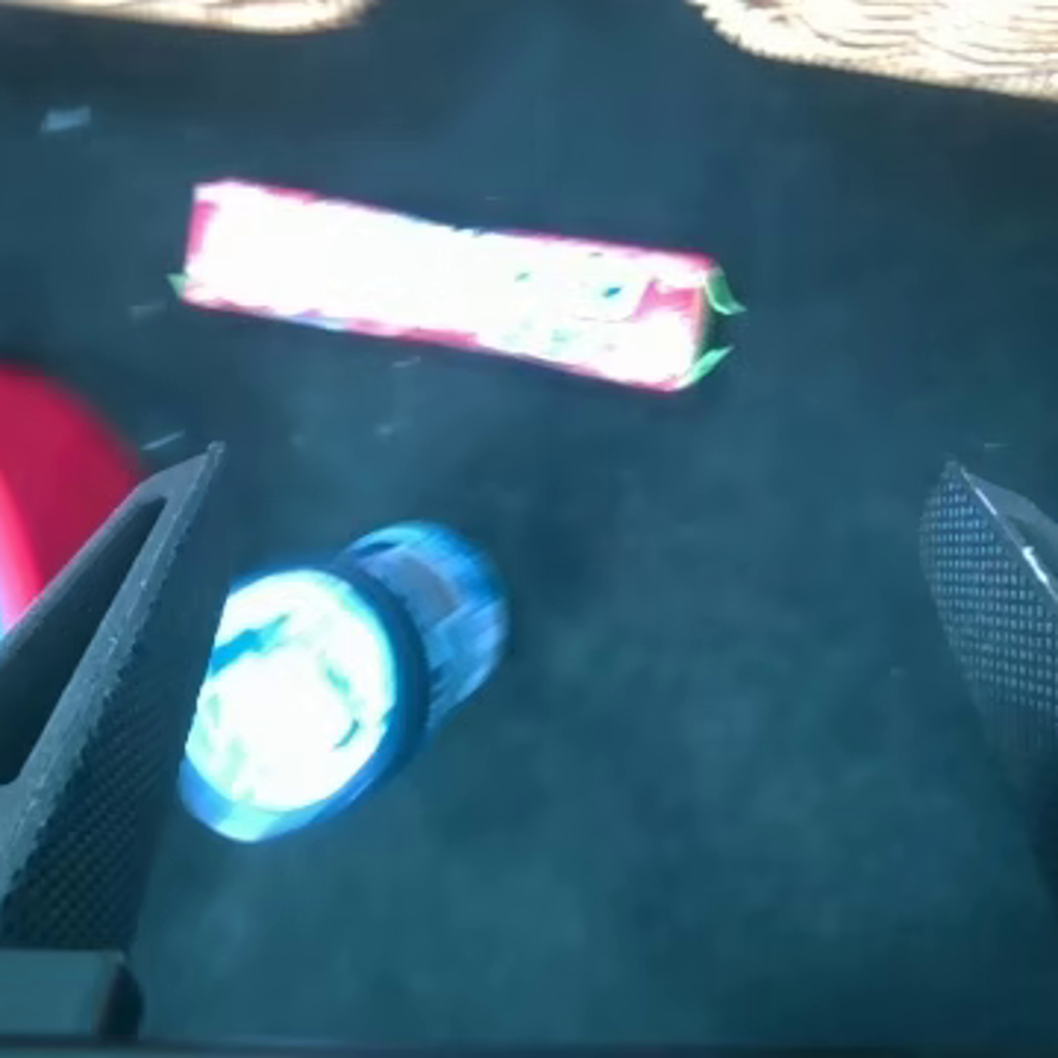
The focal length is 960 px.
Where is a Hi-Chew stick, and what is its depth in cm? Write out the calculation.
Position in the image: (448, 289)
Endpoints: (189, 241), (711, 328)
Apparent size = √((711 − 189)² + (328 − 241)²) = 529 px
Real size ≈ 12.9 cm
Depth = focal length × real size / apparent size = 960 × 12.9 / 529 = 23.4 cm
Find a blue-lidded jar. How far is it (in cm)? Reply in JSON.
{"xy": [324, 692], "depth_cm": 16.8}
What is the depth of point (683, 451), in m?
0.229
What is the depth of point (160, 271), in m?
0.254
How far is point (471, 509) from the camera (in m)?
0.242
